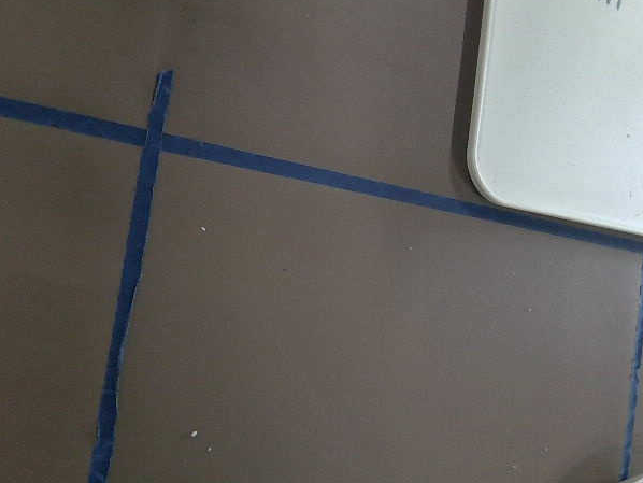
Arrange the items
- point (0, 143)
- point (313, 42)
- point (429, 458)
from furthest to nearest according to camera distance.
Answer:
point (429, 458) > point (313, 42) > point (0, 143)

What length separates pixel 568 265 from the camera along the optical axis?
1.262 feet

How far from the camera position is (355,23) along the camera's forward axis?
0.318 meters

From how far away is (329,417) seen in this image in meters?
0.310

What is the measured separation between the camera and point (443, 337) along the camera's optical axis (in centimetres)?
34.1

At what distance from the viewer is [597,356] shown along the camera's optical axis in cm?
39.6

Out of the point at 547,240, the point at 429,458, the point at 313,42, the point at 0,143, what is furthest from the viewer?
the point at 547,240

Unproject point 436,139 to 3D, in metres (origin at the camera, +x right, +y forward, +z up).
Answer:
(0.078, 0.340, 0.069)

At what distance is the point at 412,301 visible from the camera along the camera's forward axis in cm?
33.2

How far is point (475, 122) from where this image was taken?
1.128ft

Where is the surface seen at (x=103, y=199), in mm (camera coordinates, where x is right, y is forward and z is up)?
(-114, 263, 22)

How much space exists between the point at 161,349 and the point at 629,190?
14.88 inches

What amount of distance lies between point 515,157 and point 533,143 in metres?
0.021

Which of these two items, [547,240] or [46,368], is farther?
[547,240]

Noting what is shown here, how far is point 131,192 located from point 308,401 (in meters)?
0.160

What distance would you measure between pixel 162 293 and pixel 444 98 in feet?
0.732

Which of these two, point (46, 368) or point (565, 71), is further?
point (565, 71)

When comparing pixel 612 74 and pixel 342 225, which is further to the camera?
pixel 612 74

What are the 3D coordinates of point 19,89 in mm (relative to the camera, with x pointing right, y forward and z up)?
(-150, 250, 75)

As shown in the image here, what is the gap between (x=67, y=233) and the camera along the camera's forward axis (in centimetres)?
25.7

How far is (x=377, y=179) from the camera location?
1.060 feet

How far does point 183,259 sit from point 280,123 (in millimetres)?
98

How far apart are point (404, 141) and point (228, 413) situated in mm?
202
